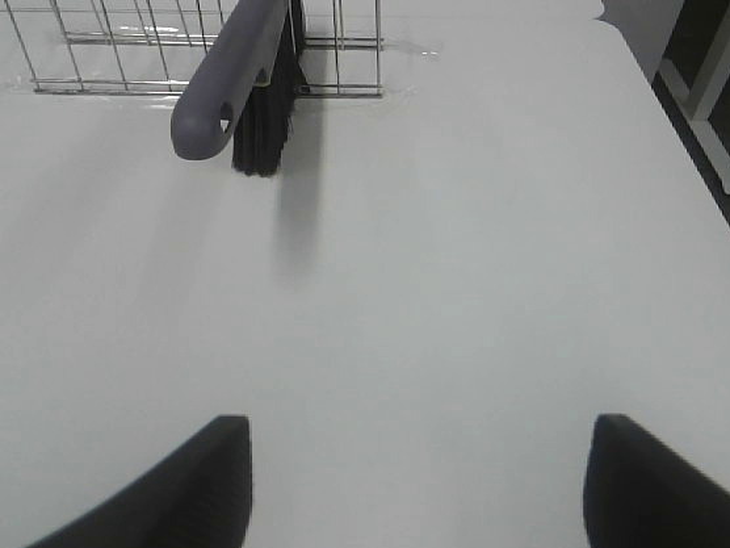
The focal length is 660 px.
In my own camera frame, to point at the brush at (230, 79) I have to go up.
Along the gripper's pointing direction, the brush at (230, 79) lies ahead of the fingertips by 25 centimetres.
